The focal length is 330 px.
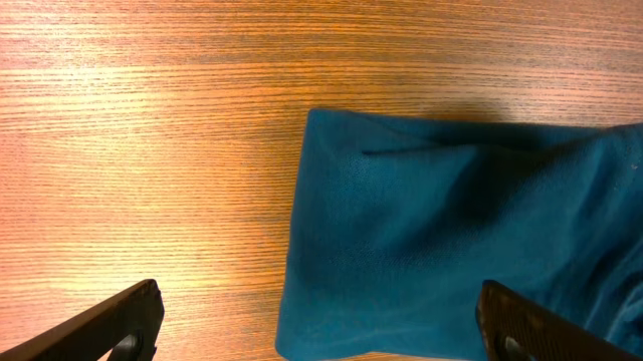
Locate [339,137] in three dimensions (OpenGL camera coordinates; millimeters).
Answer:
(10, 26, -194)

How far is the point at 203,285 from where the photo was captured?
212 millimetres

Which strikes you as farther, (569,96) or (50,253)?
(569,96)

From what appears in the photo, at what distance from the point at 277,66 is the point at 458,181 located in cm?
13.1

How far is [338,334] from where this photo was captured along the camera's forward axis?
0.220 m

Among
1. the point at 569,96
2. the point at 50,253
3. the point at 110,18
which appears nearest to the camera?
the point at 110,18

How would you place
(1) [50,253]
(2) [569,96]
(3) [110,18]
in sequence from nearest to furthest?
(3) [110,18]
(1) [50,253]
(2) [569,96]

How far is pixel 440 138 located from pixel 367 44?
7.4 cm

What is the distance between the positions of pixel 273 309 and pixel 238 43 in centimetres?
17.1

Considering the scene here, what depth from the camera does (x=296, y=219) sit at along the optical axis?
0.206 meters

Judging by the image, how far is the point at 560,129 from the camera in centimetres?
21.6

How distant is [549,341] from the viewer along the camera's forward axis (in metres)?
0.067

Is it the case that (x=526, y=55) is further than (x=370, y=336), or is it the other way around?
(x=370, y=336)

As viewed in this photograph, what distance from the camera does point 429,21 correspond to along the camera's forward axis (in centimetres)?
18.9

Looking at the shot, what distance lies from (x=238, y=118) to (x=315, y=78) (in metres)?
0.050

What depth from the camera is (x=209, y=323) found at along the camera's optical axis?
0.723 feet

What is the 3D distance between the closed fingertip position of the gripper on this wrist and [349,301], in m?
0.124

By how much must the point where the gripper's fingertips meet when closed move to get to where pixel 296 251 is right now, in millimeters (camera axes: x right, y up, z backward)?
(-15, -11, -113)

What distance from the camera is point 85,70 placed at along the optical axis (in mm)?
169

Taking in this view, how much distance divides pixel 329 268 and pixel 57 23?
0.197m

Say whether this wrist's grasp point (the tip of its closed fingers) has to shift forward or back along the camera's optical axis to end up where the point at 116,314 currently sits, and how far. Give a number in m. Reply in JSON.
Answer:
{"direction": "back", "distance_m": 0.021}

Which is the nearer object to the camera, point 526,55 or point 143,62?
point 143,62

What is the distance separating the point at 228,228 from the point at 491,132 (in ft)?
0.587

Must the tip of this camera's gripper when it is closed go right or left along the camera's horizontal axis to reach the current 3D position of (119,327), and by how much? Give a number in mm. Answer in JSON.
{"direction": "left", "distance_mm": 47}

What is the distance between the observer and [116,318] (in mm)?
75

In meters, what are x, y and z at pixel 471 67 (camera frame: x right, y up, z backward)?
(0.093, 0.071, -0.201)

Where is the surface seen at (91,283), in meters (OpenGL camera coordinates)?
(-0.142, -0.063, -0.200)
